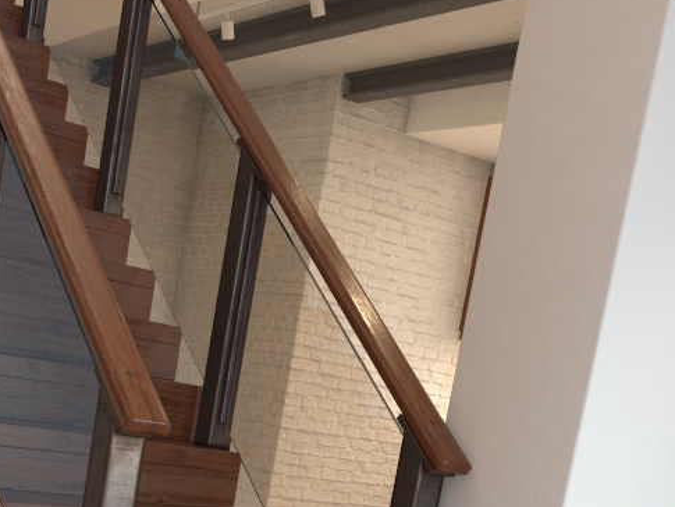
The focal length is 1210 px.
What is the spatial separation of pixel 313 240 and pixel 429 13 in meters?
2.59

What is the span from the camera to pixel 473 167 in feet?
27.9

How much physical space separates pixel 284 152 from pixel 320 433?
4.78 m

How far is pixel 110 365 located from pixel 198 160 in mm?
1813

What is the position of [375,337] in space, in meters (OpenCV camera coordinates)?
(0.10, 0.23, 3.37)

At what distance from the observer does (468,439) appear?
3.13 m

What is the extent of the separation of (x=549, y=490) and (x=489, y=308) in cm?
52

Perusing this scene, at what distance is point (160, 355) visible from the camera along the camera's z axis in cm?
429

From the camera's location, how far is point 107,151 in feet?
15.9

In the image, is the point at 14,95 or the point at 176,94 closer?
the point at 14,95

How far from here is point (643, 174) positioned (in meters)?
2.94

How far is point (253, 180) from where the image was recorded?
4001mm

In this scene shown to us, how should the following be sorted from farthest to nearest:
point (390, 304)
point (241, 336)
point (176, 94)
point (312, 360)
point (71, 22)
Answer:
1. point (390, 304)
2. point (71, 22)
3. point (176, 94)
4. point (241, 336)
5. point (312, 360)

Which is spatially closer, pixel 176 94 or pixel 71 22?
pixel 176 94

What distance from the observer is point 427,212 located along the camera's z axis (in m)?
8.27

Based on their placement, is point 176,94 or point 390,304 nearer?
point 176,94

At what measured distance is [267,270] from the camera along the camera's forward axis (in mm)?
3889

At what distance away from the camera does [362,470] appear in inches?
131

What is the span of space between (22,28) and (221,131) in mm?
1855

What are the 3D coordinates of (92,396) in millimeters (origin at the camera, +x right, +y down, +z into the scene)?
(-555, 311, 2747)

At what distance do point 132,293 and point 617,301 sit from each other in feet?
6.90

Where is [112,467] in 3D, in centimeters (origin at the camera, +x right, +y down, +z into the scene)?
(-48, 44, 257)

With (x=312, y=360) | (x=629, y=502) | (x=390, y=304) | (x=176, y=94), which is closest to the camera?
(x=629, y=502)
